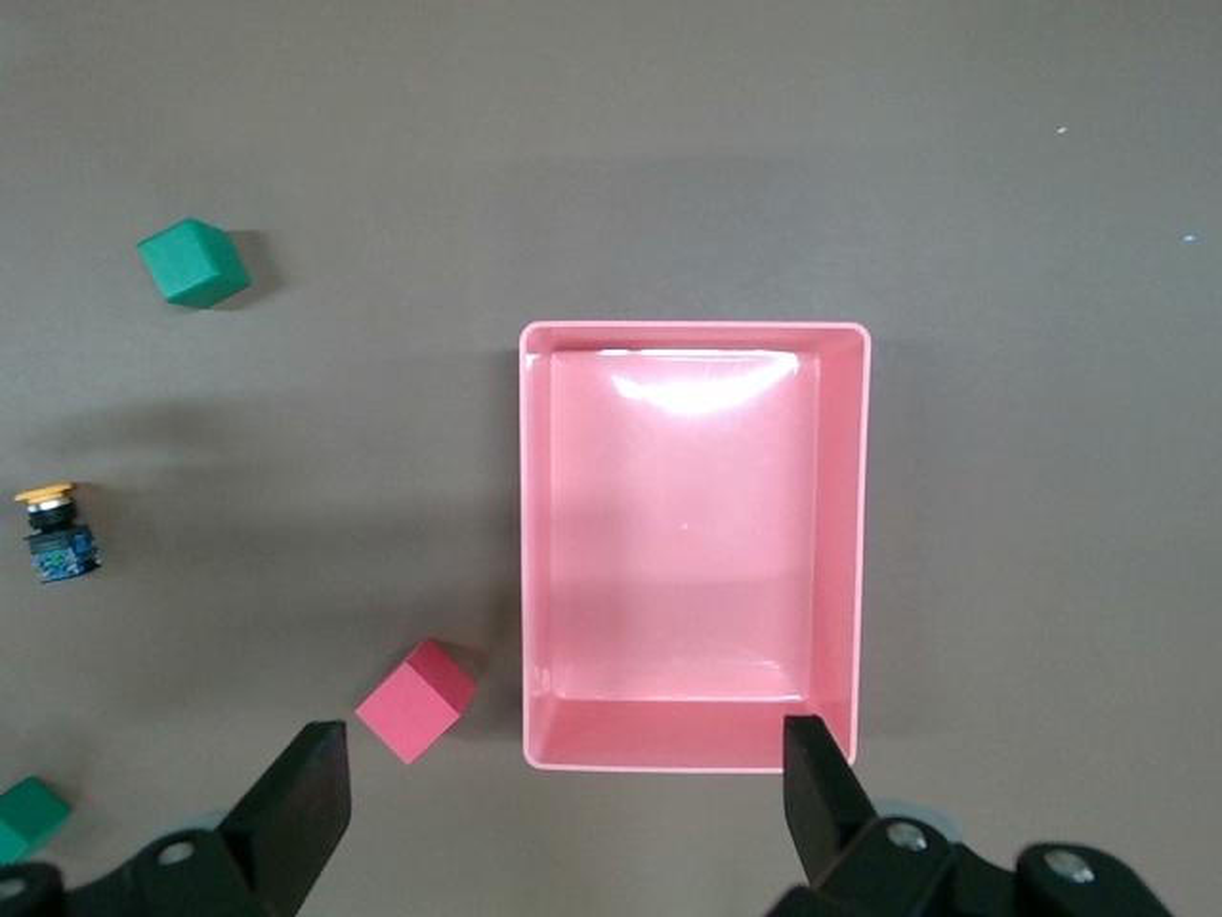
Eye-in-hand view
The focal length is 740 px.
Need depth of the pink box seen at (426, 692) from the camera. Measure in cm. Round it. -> 57
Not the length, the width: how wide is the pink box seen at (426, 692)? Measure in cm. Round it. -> 8
